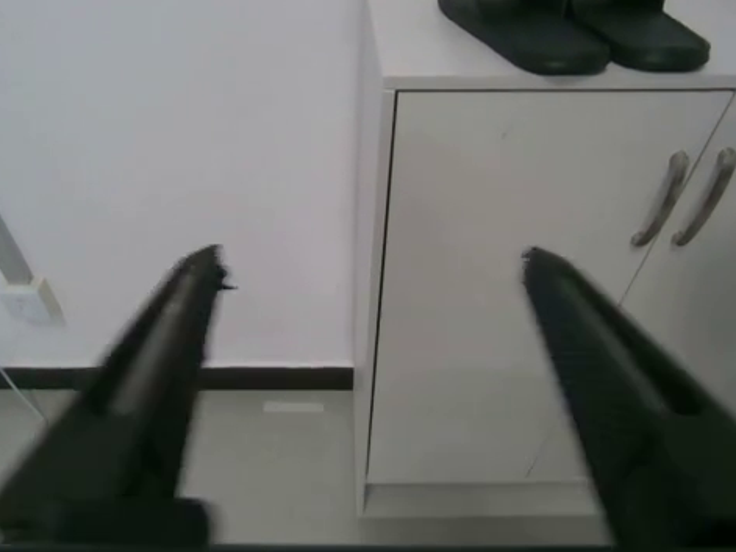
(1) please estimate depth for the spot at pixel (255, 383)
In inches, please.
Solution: It's roughly 43.5 in from the lens.
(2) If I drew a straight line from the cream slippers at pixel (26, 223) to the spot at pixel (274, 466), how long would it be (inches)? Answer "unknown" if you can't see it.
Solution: unknown
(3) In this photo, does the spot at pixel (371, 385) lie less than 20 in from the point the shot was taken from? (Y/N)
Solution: N.
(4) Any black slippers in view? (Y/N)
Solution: Y.
